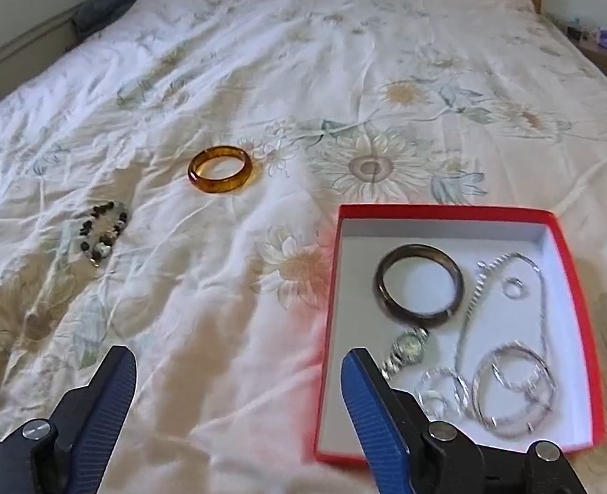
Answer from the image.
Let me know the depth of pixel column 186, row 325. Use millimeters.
301 mm.
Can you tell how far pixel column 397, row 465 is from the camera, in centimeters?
7.4 cm.
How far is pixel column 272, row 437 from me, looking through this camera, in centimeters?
24.3 cm.
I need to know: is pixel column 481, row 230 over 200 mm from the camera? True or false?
True.
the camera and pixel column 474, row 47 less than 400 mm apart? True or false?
False.
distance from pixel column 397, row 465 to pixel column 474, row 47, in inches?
34.8 in.
